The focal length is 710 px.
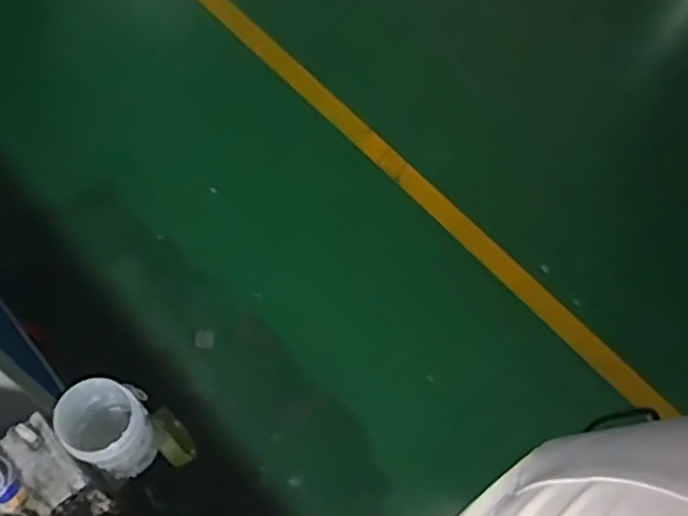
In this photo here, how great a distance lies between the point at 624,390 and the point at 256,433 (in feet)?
2.753

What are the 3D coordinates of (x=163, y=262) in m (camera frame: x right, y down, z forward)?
(-0.407, 0.011, 1.615)

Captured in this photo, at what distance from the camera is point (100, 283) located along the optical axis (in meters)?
1.570

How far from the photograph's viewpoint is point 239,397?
158.2 cm

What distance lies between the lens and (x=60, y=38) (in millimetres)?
2083

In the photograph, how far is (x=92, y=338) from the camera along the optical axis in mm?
1507

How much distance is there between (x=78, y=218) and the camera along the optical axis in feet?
5.322

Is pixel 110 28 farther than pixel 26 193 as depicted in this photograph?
Yes

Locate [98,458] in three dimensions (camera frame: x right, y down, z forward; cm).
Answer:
(-22.9, 18.7, 66.7)

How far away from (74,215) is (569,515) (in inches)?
61.86

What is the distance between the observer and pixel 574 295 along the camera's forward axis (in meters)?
1.653

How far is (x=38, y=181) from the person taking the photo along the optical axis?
1696 mm

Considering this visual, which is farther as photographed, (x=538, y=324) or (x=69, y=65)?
(x=69, y=65)

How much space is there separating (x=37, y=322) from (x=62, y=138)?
0.544 metres

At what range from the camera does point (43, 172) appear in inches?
67.97

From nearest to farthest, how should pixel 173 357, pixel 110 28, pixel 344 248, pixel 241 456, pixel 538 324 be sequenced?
pixel 241 456 < pixel 173 357 < pixel 538 324 < pixel 344 248 < pixel 110 28

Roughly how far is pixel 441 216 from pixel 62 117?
102.2 centimetres

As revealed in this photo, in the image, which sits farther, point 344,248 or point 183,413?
point 344,248

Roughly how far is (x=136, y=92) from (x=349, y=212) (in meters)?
0.641

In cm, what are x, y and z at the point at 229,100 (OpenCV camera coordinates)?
(-28.1, -38.7, 177.0)

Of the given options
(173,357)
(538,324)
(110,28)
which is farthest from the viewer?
(110,28)

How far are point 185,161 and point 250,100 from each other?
23.1cm

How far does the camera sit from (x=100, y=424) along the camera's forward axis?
734 mm
